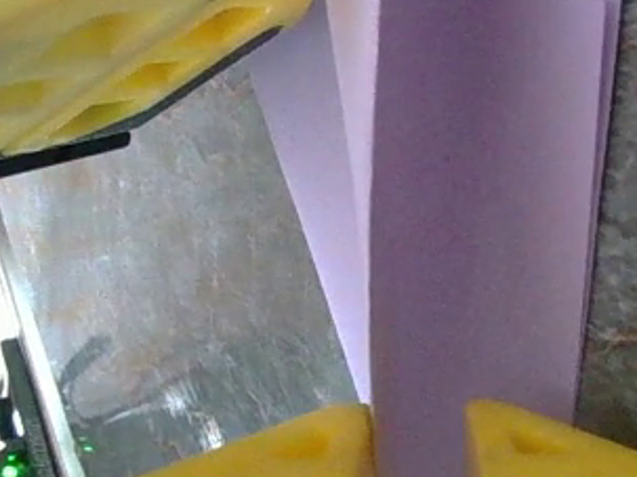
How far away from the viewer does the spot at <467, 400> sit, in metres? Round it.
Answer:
Roughly 0.09 metres
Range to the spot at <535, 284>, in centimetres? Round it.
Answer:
Roughly 9 centimetres
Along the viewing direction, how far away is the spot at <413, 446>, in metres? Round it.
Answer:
Roughly 0.10 metres
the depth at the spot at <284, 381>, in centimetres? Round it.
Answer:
Roughly 16 centimetres
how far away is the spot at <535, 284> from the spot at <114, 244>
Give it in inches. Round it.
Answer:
Roughly 8 inches
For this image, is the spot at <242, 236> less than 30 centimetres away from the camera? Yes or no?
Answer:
Yes
